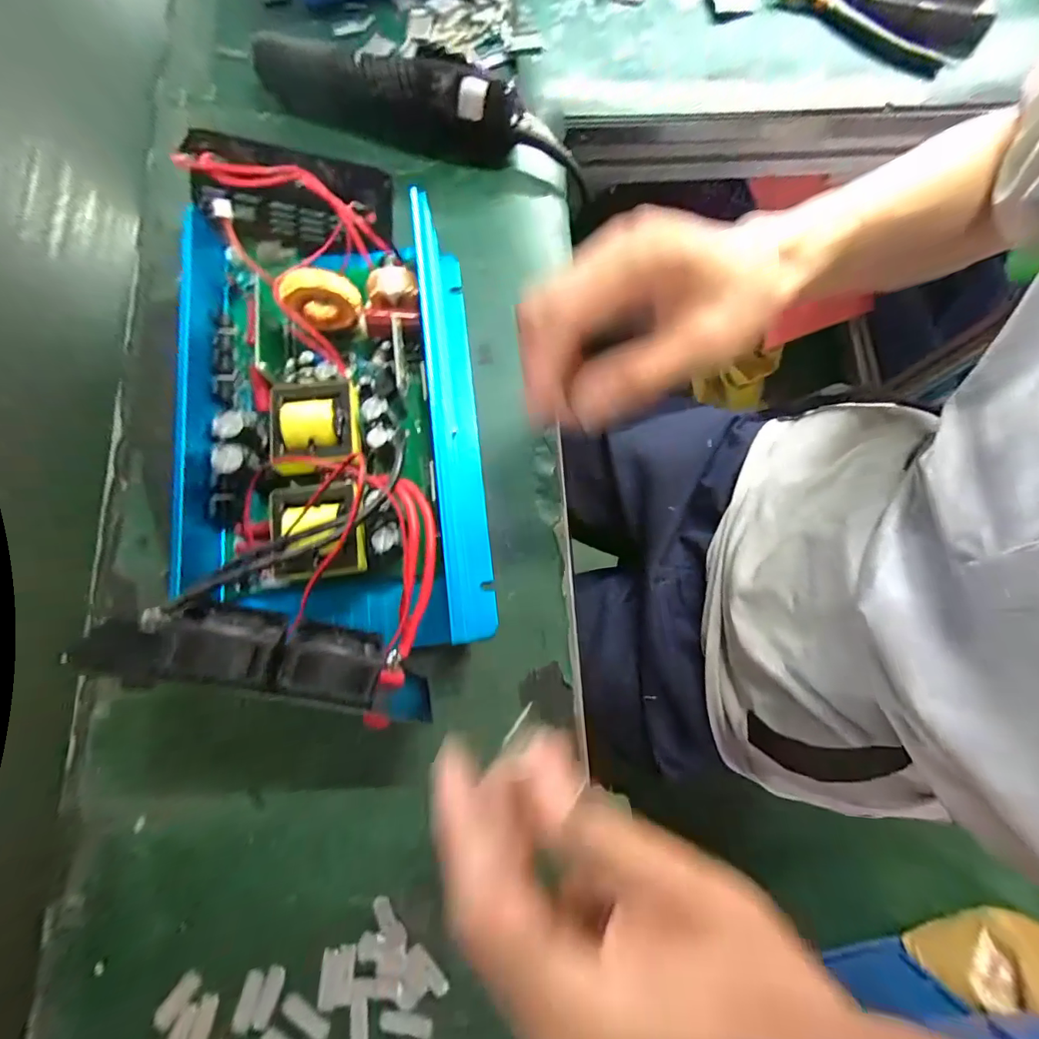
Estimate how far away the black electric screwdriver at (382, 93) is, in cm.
33.6
